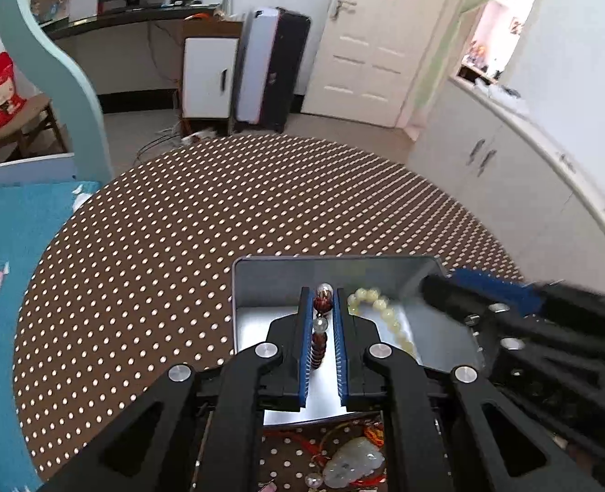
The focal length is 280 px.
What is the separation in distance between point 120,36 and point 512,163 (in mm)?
2411

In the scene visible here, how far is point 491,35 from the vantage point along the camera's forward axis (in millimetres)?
2834

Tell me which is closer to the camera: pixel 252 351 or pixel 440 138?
pixel 252 351

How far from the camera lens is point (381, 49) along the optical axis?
1640mm

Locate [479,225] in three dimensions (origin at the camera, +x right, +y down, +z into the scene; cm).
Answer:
(25.7, -2.6, 34.7)

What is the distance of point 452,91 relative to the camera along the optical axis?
3.129ft

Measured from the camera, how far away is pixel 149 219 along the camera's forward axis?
24.4cm

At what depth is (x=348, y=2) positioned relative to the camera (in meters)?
1.323

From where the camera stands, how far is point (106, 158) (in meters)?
0.554

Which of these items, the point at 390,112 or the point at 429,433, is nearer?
the point at 429,433

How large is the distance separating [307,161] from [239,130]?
1.508 m

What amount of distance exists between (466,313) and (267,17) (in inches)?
62.66

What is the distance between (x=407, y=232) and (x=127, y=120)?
207.1cm

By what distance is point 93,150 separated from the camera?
52.0cm

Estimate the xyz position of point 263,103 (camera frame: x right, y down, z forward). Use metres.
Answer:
(-0.252, -0.861, 1.541)

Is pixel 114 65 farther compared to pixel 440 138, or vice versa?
pixel 114 65

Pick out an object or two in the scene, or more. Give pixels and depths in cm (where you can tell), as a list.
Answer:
- dark red bead bracelet (320, 334)
- cream bead bracelet (383, 311)
- grey metal box (249, 293): 19.1 cm

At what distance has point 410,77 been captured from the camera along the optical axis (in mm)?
1841
